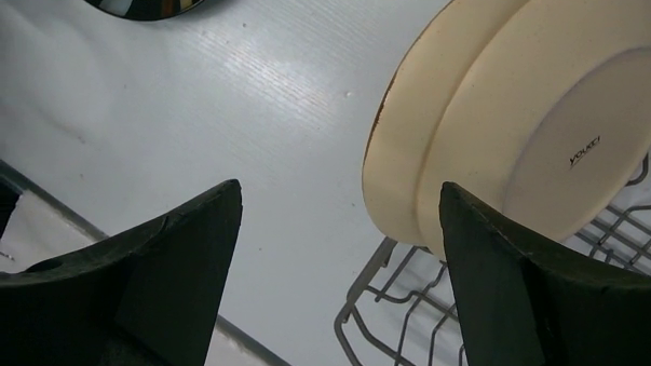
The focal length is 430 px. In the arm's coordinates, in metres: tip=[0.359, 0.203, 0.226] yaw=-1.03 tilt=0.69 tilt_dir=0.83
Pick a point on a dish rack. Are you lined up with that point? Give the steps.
Dish rack: at (641, 233)
Spot straight below the gripper: (376, 144)
Error right in the picture ~ 0.186 m
Error up in the picture ~ -0.095 m
Picture right, in the arm's axes = (cos(yaw), sin(yaw)) = (cos(-1.03), sin(-1.03)) = (0.515, -0.857)
Picture up, in the arm's axes = (-sin(yaw), cos(yaw)) = (0.857, 0.515)
Move = error right * picture right + error up * picture up = 0.186 * (0.515, -0.857) + (-0.095) * (0.857, 0.515) = (0.014, -0.208) m
Target = tip + move = (0.359, 0.203) + (0.014, -0.208) = (0.373, -0.005) m
Distance to move = sqrt(0.014**2 + (-0.208)**2) = 0.208 m
Lined up (within 0.02 m)? 0.208 >= 0.02, so no
